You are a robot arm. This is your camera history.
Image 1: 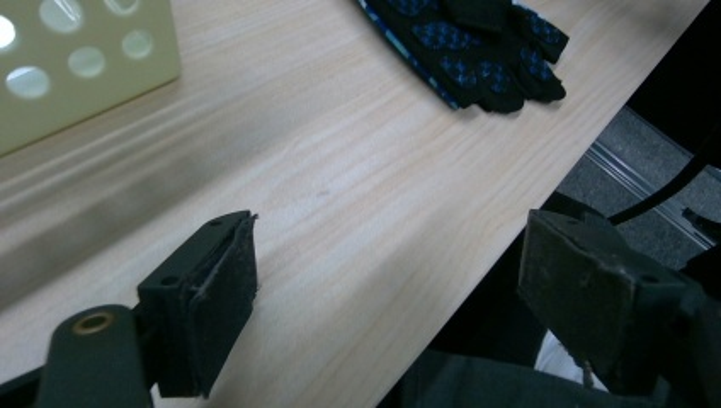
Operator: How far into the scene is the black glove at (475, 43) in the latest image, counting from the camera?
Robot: ~0.178 meters.
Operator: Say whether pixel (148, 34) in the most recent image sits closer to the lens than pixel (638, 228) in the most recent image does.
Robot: Yes.
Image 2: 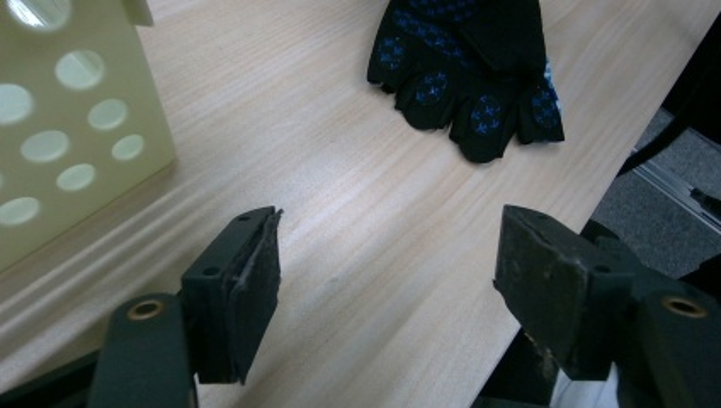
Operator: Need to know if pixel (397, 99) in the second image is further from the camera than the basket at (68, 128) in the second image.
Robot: Yes.
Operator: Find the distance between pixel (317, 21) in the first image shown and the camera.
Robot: ~0.170 meters.
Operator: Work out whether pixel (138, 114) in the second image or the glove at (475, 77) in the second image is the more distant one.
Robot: The glove at (475, 77) in the second image.
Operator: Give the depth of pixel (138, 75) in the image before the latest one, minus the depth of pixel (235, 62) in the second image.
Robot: -0.035 meters.
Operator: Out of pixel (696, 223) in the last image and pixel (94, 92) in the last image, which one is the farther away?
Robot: Pixel (696, 223) in the last image.
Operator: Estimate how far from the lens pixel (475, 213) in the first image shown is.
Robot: ~0.140 meters.
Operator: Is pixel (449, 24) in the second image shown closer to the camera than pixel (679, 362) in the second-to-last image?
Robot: No.
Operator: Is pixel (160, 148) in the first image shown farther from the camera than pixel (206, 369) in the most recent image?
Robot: Yes.
